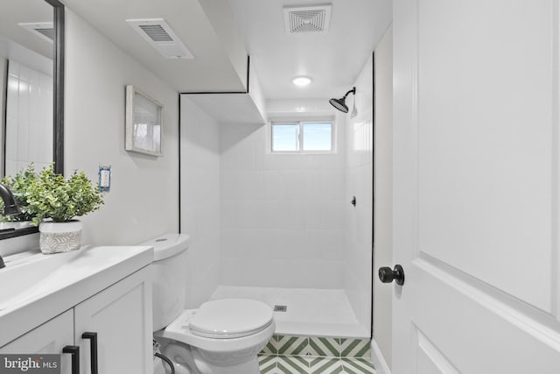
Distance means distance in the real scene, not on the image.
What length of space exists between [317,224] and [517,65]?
9.27ft

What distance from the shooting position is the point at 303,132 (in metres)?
3.35

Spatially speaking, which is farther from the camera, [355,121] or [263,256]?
[263,256]

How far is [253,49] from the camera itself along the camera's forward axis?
2080 millimetres

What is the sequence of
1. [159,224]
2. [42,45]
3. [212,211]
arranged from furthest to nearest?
[212,211] → [159,224] → [42,45]

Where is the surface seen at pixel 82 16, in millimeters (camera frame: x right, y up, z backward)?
(-777, 672, -1188)

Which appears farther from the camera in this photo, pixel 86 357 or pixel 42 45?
pixel 42 45

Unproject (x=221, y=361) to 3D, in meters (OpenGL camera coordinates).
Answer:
(-0.29, -0.88, -1.52)

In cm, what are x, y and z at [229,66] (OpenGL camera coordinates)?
(-28, 68, -169)

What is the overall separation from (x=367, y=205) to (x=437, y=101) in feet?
5.20

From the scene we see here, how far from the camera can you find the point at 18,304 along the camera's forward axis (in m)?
0.55

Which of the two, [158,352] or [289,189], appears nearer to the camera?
[158,352]

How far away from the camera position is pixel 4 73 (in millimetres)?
890

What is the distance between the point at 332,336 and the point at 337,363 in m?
0.16

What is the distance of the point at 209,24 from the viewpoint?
1.24 m

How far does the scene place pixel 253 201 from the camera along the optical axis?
3254mm

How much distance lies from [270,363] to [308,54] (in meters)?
2.16

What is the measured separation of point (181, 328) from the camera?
157cm

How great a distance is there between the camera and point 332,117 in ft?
10.9

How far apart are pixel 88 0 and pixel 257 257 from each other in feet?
8.65

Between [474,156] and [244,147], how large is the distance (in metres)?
2.82

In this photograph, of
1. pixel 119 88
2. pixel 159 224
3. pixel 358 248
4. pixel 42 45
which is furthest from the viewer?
pixel 358 248

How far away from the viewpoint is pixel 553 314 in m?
0.39
